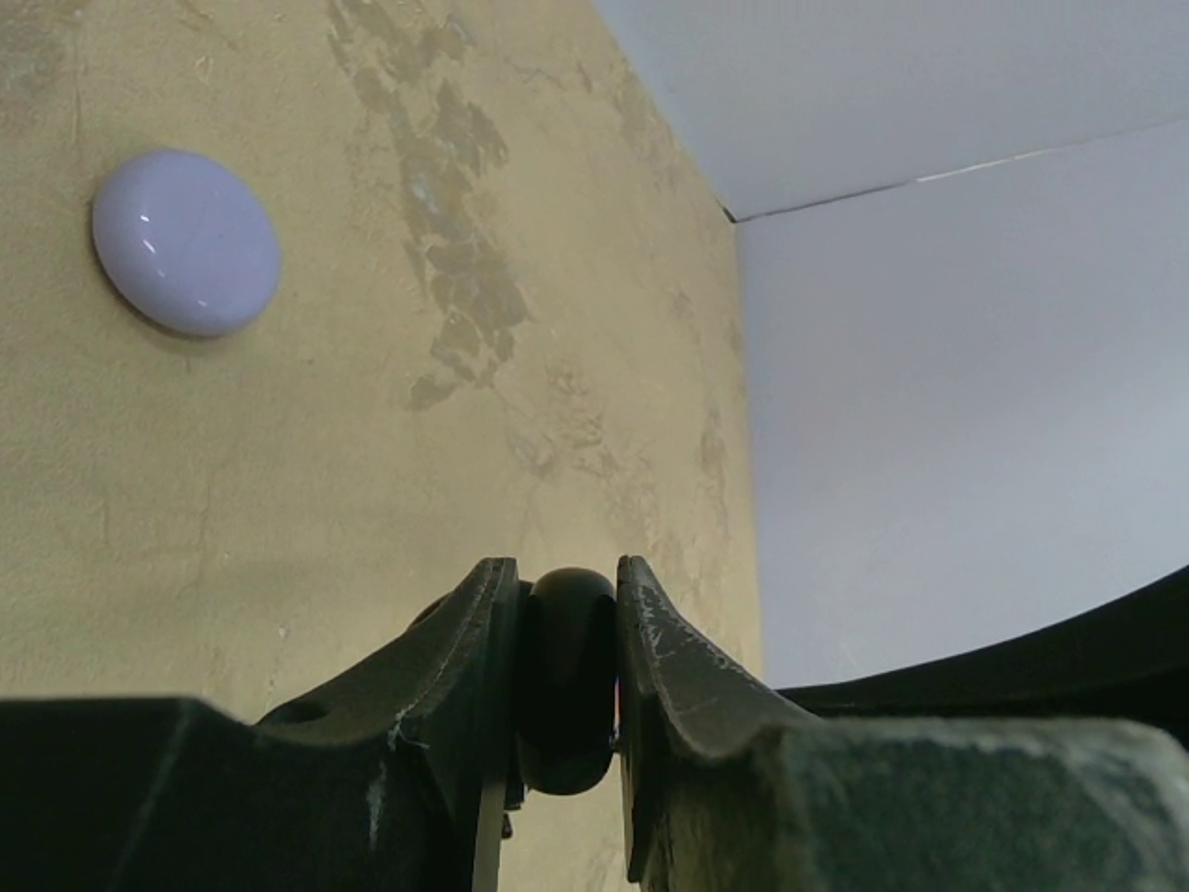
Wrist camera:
<question>Could you tell me the width of the pale lavender round disc near (188, 242)?</question>
<answer>About 47 millimetres.</answer>
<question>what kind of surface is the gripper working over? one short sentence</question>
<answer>It's a worn, yellowish-tan surface with scuffed grey-brown patches.</answer>
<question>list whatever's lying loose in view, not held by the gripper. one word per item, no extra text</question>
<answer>Disc</answer>
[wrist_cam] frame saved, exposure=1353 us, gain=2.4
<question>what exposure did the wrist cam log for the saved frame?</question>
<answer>1353 us</answer>
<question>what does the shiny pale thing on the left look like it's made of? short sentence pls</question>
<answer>It looks like a smooth, glossy material, maybe plastic or glazed ceramic.</answer>
<question>From the camera, how far is the pale lavender round disc near (188, 242)?</question>
<answer>It's about 188 millimetres away.</answer>
